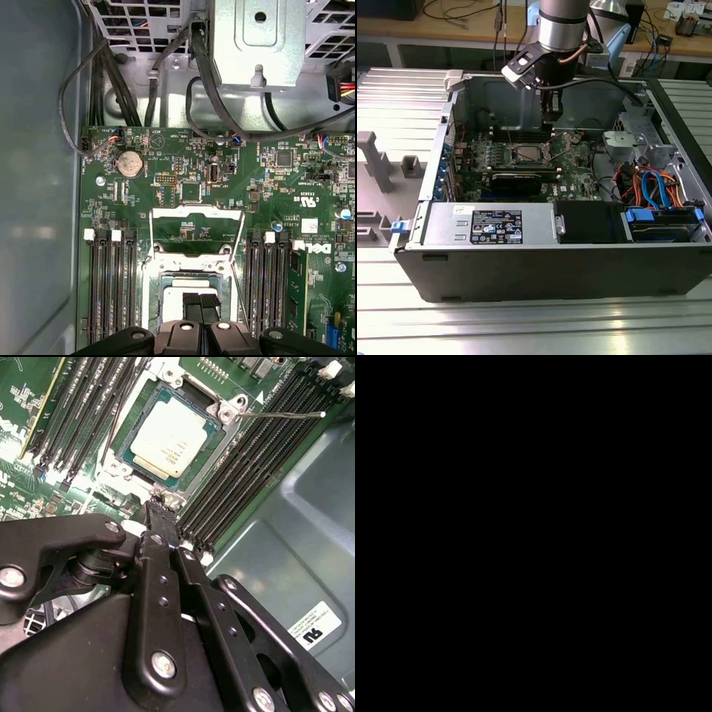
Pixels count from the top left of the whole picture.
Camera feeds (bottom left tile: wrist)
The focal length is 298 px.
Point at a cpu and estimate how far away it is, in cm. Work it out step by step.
Position in the image: (171, 436)
Opposite edges: (151, 465), (190, 409)
Span in the image = √((190 − 151)² + (465 − 409)²) = 68 px
Physical span ≈ 4.5 cm
Distance from the camera = focal length × physical span / span in the image = 298 × 4.5 / 68 = 19.7 cm
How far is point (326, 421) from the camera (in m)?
0.203
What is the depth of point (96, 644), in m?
0.068
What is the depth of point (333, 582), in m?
0.150
